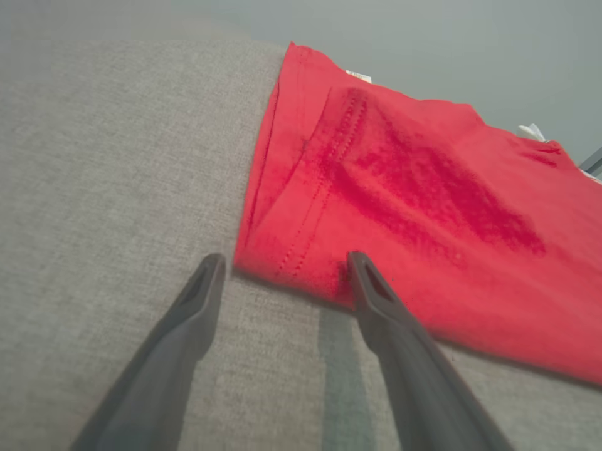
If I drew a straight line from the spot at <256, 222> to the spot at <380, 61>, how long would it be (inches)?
20.2 inches
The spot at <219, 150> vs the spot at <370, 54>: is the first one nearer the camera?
yes
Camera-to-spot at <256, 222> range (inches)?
4.5 inches
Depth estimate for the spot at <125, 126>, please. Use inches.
5.1 inches
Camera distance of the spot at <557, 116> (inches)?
22.2 inches
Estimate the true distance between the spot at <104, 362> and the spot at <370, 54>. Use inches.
22.2 inches
